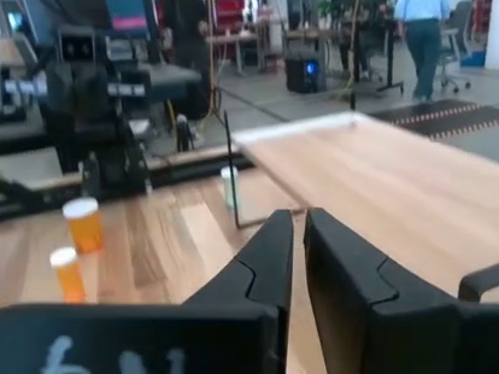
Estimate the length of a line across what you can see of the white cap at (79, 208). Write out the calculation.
Actual span ~ 4.8 cm
Edges: (62, 211), (98, 205)
Span in pixels = sqrt((98 - 62)**2 + (211 - 205)**2) = 36 px
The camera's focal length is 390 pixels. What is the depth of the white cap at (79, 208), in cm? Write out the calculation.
Depth = focal length * actual span / span in pixels = 390 * 4.8 / 36 = 52.0 cm
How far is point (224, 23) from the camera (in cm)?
487.2
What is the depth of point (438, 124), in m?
3.780
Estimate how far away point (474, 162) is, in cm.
38.6
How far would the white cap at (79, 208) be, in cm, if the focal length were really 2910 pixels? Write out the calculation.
Depth = focal length * actual span / span in pixels = 2910 * 4.8 / 36 = 388.0 cm
